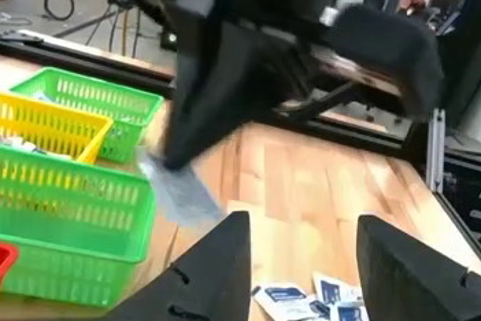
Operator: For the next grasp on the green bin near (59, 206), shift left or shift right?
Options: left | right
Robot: left
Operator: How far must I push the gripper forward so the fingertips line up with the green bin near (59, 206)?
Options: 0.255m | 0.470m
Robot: 0.255m
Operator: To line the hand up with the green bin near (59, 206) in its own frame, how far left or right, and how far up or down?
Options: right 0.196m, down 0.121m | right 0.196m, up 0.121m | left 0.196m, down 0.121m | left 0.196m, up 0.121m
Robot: left 0.196m, down 0.121m
